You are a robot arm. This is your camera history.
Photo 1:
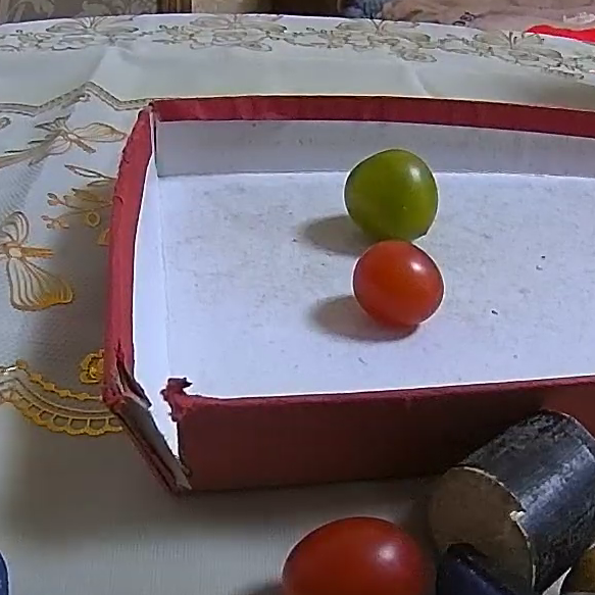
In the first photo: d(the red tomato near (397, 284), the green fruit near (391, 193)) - 5.4 cm
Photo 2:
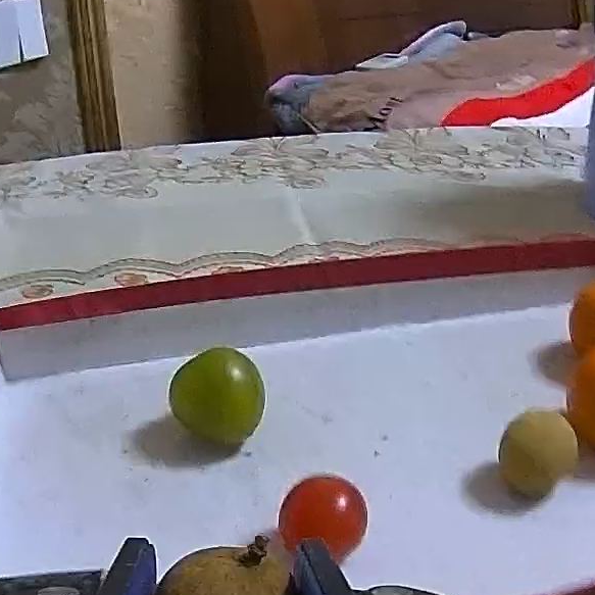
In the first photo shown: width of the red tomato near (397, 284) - 2.7 cm
